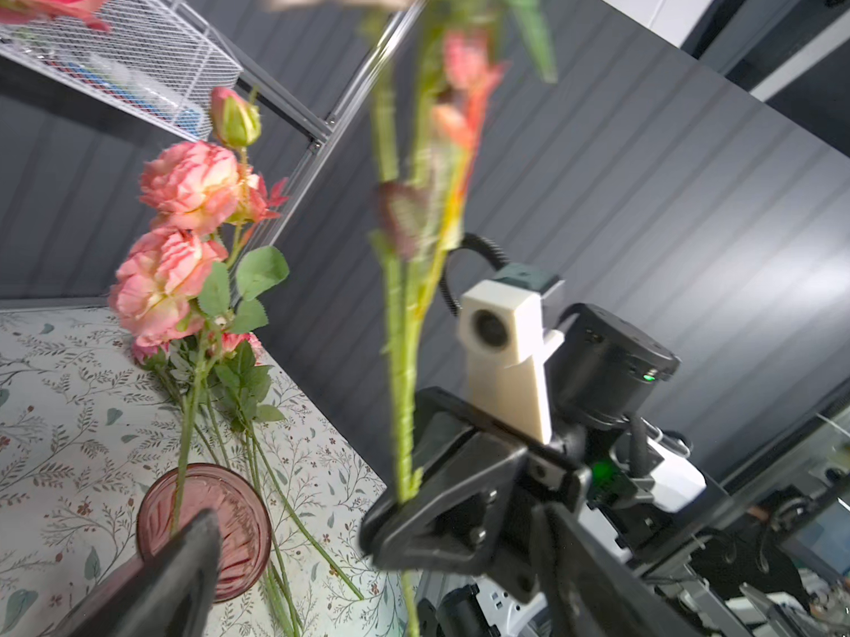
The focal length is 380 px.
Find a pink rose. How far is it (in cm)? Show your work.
Pixel: (163, 273)
Edge pixels: (142, 345), (183, 231)
Size in pixels = √((183 − 142)² + (345 − 231)²) = 121 px
Physical size ≈ 6.9 cm
Distance from the camera = focal length × physical size ÷ size in pixels = 380 × 6.9 ÷ 121 = 21.7 cm
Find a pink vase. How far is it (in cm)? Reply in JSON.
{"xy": [216, 489], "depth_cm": 30.9}
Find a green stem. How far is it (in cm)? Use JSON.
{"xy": [283, 497], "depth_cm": 60.7}
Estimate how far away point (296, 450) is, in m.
0.71
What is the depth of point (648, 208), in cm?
69.1
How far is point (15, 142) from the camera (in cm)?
45.6
